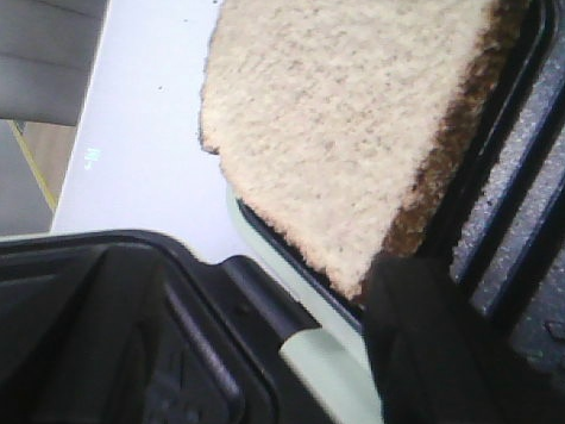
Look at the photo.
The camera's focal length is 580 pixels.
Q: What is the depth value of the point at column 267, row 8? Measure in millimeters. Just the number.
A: 246
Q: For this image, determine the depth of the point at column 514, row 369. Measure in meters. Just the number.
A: 0.085
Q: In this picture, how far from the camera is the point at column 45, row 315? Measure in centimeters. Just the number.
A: 8.7
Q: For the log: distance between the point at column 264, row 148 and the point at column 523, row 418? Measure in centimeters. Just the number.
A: 18.1
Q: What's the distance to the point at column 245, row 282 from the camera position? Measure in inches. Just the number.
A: 9.5
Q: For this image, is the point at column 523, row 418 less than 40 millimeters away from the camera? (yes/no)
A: no
